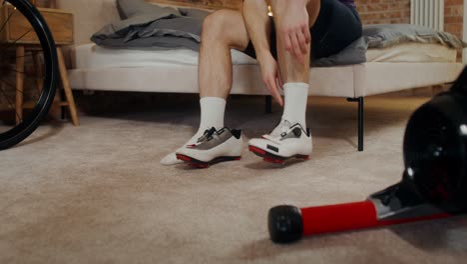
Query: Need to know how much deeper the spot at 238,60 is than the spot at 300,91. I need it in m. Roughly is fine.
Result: 0.7 meters.
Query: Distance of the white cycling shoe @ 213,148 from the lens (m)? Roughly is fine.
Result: 2.6 meters.
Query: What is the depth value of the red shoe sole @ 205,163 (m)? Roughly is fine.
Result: 2.6 meters.
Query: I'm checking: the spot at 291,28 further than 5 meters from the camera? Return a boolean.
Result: False
